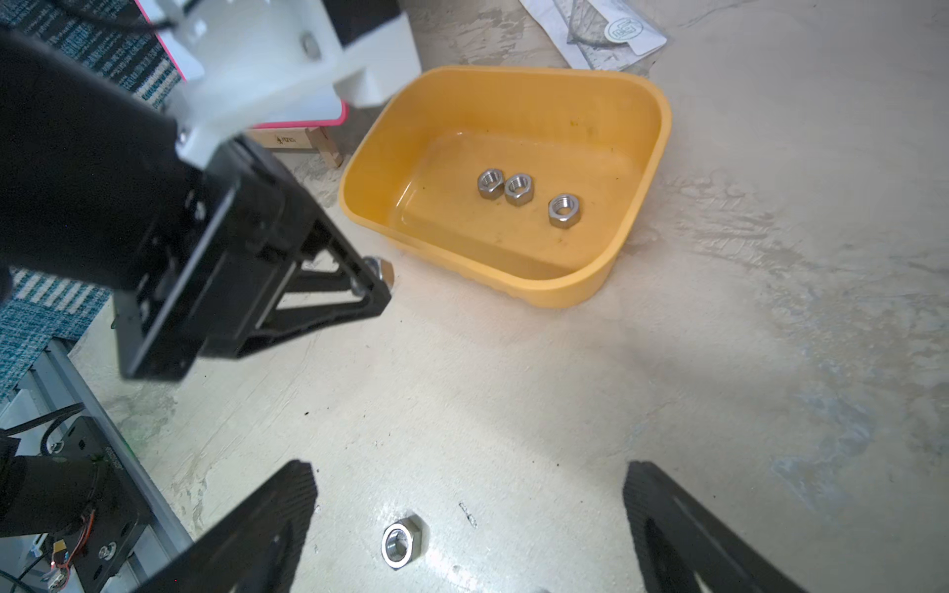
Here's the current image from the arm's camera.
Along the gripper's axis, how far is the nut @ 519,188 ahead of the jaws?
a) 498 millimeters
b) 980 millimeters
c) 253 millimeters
c
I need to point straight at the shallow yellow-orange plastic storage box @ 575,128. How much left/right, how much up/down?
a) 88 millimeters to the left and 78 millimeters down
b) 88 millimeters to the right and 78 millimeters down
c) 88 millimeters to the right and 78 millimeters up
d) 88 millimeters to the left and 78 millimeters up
c
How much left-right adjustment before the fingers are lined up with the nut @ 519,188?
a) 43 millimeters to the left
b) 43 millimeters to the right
b
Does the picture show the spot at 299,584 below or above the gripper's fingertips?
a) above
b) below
b
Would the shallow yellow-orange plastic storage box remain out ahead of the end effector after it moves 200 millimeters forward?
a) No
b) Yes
b
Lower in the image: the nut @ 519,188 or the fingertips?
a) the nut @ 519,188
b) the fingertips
b
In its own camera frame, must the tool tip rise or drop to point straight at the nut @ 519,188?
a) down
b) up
b
